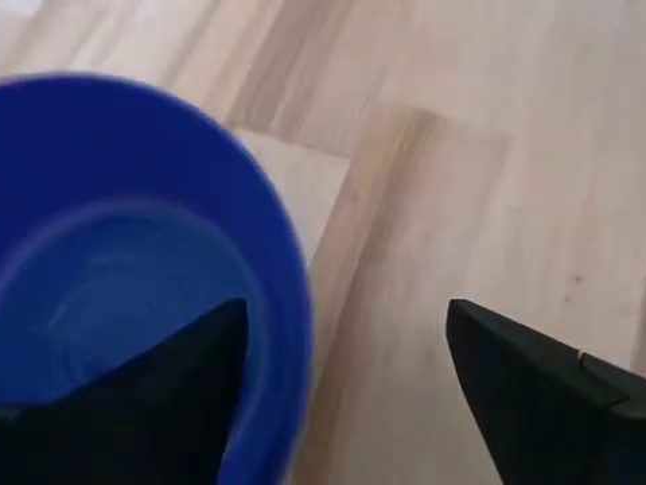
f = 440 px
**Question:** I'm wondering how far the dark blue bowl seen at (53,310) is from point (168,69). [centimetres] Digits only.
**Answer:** 9.5

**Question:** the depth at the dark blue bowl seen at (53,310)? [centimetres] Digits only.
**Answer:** 12.8

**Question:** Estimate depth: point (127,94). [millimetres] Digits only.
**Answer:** 112

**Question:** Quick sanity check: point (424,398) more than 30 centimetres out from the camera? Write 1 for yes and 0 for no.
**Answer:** 0

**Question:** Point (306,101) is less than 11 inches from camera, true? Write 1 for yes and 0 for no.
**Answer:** 1

